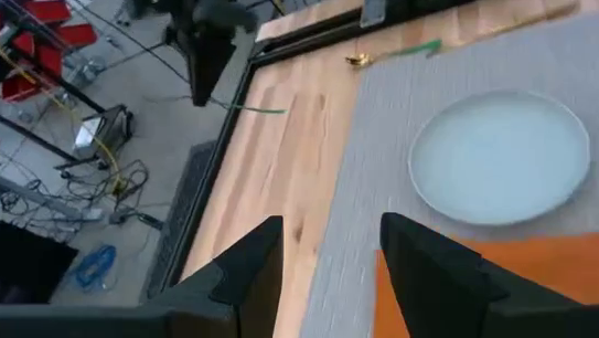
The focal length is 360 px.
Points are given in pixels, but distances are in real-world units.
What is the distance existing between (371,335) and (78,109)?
3.875 m

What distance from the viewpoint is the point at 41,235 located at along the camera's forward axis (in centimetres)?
228.9

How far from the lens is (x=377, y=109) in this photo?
0.610 metres

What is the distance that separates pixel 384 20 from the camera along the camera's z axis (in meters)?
0.706

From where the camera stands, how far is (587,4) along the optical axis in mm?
515

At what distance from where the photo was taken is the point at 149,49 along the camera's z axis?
368.1 centimetres

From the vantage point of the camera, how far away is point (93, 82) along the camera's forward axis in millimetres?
4098

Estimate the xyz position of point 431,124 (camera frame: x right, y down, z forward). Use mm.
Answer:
(194, -65, 521)

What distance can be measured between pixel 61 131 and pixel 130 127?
85.6cm

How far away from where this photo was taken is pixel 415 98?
0.582m

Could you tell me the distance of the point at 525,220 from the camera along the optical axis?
396mm

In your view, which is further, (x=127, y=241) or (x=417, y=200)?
(x=127, y=241)

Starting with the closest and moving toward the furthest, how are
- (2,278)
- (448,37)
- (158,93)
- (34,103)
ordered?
1. (448,37)
2. (2,278)
3. (158,93)
4. (34,103)

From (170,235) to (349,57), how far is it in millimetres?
730

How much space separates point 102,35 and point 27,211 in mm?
2471

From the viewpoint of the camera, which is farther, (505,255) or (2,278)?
(2,278)

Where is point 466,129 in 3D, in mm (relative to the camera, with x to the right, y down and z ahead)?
(235, -55, 501)

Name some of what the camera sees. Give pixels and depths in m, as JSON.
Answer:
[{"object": "plate", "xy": [500, 158], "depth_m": 0.453}]
